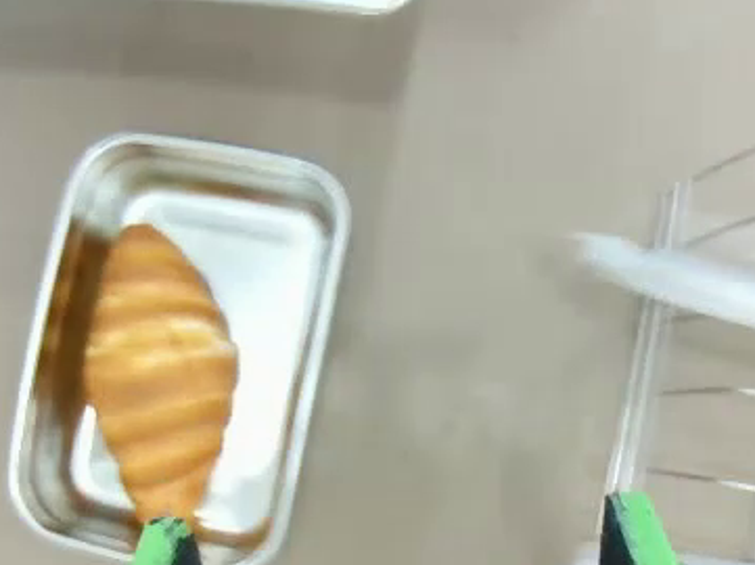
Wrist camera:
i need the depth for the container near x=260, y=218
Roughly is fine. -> 0.37 m, roughly.
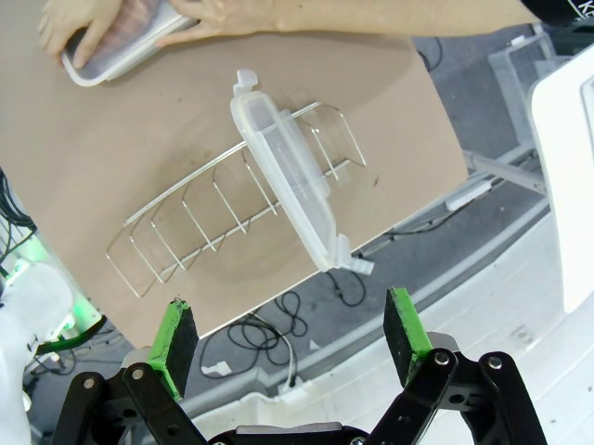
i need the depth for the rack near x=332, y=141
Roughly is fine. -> 0.41 m, roughly.
